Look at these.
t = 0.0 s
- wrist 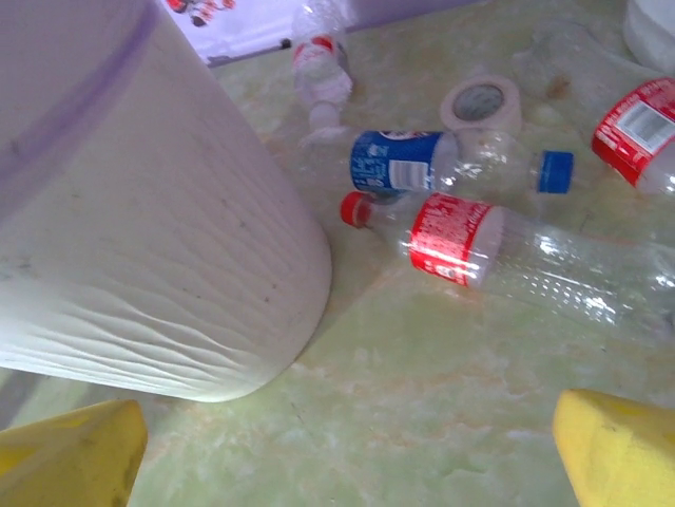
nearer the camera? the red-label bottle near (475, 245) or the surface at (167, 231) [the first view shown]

the surface at (167, 231)

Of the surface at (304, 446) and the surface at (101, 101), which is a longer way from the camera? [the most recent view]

the surface at (304, 446)

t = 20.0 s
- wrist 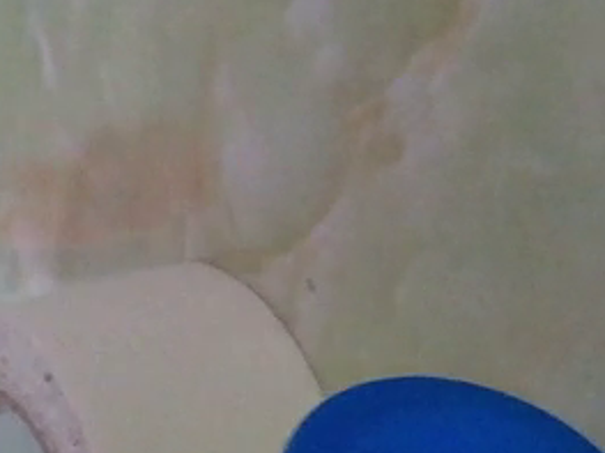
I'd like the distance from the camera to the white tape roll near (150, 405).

about 11.7 cm

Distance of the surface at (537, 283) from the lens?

about 9.6 cm

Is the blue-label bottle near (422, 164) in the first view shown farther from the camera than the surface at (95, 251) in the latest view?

yes

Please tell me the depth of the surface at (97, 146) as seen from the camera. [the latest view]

about 17.2 cm

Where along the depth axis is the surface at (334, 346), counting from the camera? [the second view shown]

about 12.5 cm

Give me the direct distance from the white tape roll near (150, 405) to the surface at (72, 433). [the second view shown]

about 1.0 cm

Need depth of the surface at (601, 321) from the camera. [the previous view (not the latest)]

about 27.0 cm

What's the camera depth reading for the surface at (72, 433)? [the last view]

about 11.4 cm

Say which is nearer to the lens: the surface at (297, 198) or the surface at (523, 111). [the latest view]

the surface at (523, 111)

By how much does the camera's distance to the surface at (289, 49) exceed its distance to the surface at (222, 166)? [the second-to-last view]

about 36.4 cm

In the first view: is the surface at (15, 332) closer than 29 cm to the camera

yes

